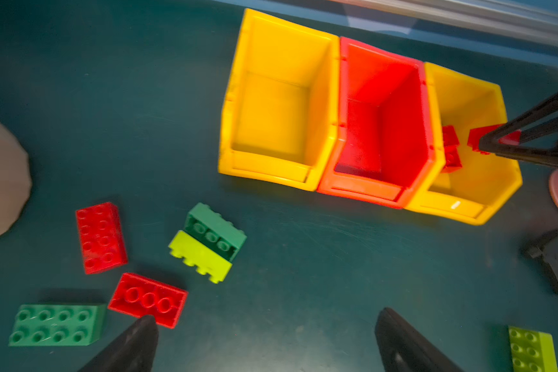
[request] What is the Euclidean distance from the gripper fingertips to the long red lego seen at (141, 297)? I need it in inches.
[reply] 7.0
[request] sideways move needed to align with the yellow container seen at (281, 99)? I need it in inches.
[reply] 1.2 right
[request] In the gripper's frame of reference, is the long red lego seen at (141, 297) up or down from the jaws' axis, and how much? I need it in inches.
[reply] 3.8 down
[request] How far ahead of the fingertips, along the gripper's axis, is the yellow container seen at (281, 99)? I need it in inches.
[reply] 11.2
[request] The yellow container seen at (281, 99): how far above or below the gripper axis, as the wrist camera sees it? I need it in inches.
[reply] 2.2 up
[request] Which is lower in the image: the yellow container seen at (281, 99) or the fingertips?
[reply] the fingertips
